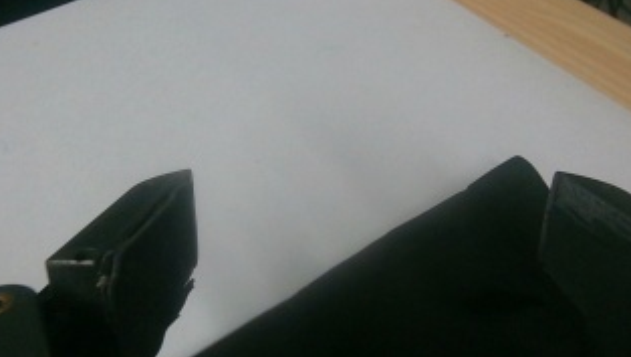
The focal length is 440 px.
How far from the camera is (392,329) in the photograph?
0.15m

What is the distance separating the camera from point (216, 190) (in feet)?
0.65

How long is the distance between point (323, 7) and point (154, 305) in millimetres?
237

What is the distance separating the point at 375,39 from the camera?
0.25 metres

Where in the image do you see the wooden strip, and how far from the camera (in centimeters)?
(603, 41), 27.1 centimeters

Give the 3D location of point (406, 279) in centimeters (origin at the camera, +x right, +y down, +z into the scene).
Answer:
(3.4, 3.7, 16.1)

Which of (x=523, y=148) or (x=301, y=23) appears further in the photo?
(x=301, y=23)

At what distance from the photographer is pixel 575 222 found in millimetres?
83

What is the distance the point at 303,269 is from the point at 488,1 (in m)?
0.24

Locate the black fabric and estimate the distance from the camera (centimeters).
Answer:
(422, 323), 15.3 centimeters

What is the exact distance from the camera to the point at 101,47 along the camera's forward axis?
0.26m

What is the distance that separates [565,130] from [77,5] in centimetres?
29.9

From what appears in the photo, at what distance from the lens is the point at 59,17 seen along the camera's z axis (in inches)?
10.89

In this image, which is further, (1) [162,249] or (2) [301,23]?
(2) [301,23]

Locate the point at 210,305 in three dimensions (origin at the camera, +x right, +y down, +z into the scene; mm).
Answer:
(-39, 48, 166)

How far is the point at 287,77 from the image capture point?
0.778ft

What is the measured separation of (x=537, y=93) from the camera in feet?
0.73

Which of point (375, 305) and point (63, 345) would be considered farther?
point (375, 305)

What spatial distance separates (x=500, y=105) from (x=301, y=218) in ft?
0.39
